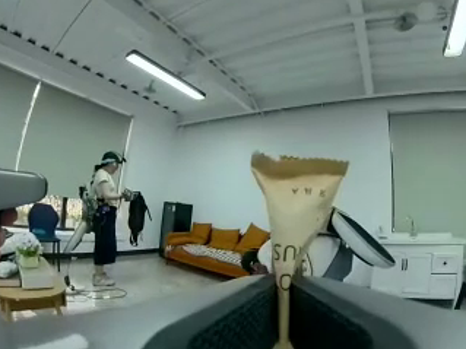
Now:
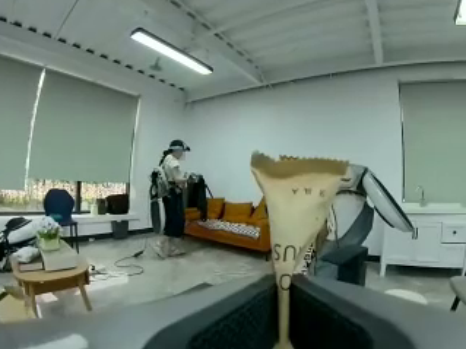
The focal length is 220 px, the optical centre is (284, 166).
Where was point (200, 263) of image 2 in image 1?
[184, 289]
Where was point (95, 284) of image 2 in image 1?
[74, 304]
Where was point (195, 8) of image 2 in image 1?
[190, 34]
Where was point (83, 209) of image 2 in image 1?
[68, 226]
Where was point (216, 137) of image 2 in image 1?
[207, 162]
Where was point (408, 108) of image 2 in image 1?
[397, 139]
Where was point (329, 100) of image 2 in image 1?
[319, 129]
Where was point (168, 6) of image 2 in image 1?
[164, 31]
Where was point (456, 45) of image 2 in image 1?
[445, 76]
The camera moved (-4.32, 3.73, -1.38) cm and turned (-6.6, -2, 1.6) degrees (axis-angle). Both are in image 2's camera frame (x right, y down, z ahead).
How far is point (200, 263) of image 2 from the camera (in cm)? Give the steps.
Same point in image 1: (184, 289)
Lens distortion: too large to triangulate
Estimated depth ≈ 248.2 cm
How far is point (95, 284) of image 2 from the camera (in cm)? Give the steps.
Same point in image 1: (74, 304)
Lens distortion: too large to triangulate
Estimated depth ≈ 159.3 cm
